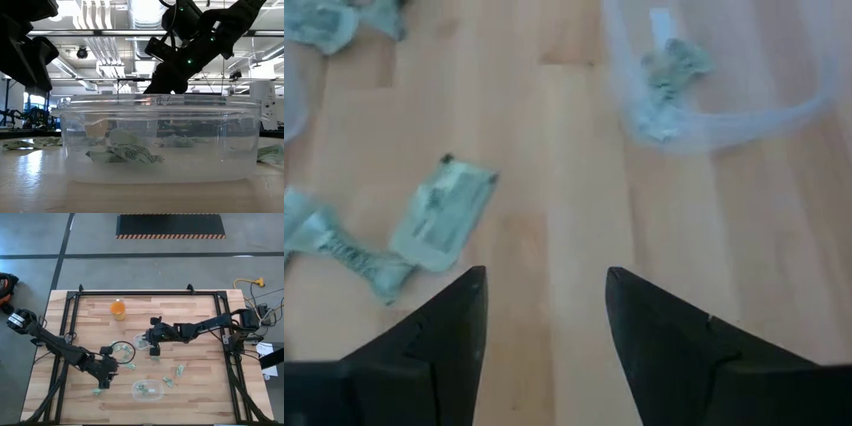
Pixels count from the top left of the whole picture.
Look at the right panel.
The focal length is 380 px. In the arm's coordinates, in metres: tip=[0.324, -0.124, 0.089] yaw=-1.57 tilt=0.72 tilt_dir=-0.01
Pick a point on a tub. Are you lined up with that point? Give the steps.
Tub: at (747, 96)
Spot straight below the gripper: (532, 317)
Gap right in the picture ≈ 0.125 m
Gap up in the picture ≈ 0.121 m
Picture right, in the arm's axes = (cos(yaw), sin(yaw)) = (cos(-1.57), sin(-1.57)) = (0.001, -1.000)
Picture up, in the arm's axes = (-sin(yaw), cos(yaw)) = (1.000, 0.001)
Move = gap right · picture right + gap up · picture up = 0.125 · (0.001, -1.000) + 0.121 · (1.000, 0.001) = (0.121, -0.125) m
Target = tip + move = (0.324, -0.124) + (0.121, -0.125) = (0.445, -0.249) m
Length of the move = √(0.121² + (-0.125)²) = 0.174 m
Lined up (within 0.02 m)? 0.174 ≥ 0.02, so no
